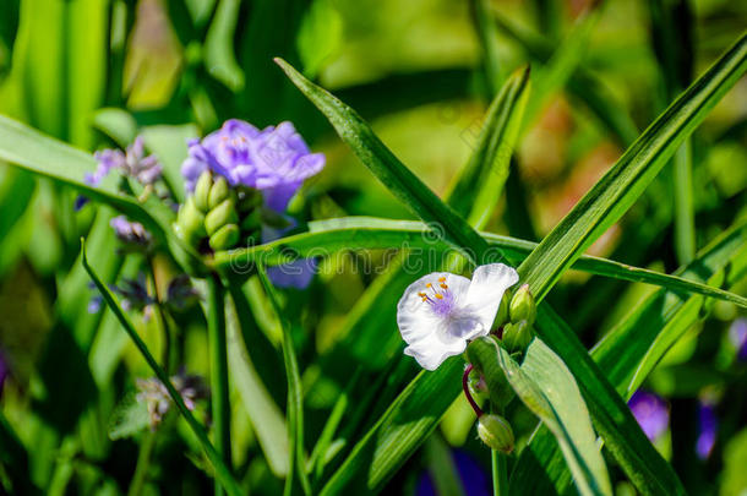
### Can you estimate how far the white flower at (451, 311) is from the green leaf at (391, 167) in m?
The white flower at (451, 311) lies at a distance from the green leaf at (391, 167) of about 0.042 m.

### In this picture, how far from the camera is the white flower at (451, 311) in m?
The camera depth at the white flower at (451, 311) is 0.219 m.

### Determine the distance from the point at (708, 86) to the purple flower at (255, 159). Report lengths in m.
The straight-line distance between the point at (708, 86) and the purple flower at (255, 159) is 0.112 m.

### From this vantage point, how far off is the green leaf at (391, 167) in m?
The z-distance from the camera to the green leaf at (391, 167) is 0.242 m.

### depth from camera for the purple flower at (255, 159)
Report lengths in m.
Along the camera's viewing axis, the purple flower at (255, 159) is 0.256 m out.

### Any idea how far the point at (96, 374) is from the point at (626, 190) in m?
The distance from the point at (96, 374) to the point at (626, 190) is 0.189 m.

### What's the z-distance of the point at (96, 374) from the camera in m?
Looking through the camera, the point at (96, 374) is about 0.334 m away.

